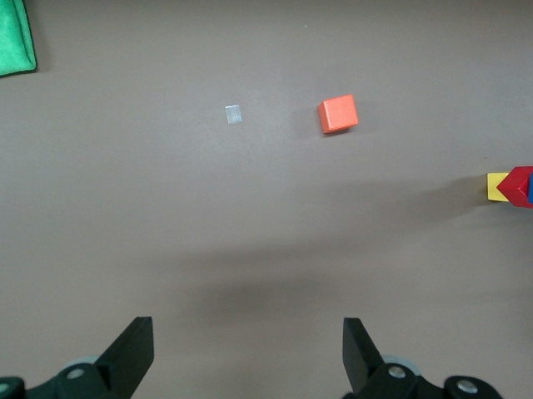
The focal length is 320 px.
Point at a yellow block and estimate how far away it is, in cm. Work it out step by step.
Location: (495, 179)
Edges: (498, 173), (498, 200)
Size in the image = 200 − 173 = 27 px
Actual size ≈ 5.0 cm
Depth = focal length × actual size ÷ size in the image = 320 × 5.0 ÷ 27 = 59.3 cm
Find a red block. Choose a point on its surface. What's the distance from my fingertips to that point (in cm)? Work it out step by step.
Where the fingertips would meet: pixel (248, 324), depth ≈ 16.4 cm
Red block: pixel (513, 186), depth ≈ 51.5 cm
Forward = object depth − fingertip depth = 51.5 − 16.4 = 35.1 cm
Right of the fingertips ≈ 40.4 cm
Down from the fingertips ≈ -8.9 cm
Total distance = √(forward² + right² + down²) = √(35.1² + 40.4² + (-8.9)²) = 54.3 cm
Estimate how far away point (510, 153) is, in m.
0.590
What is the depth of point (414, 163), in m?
0.583
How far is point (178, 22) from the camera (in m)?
0.544
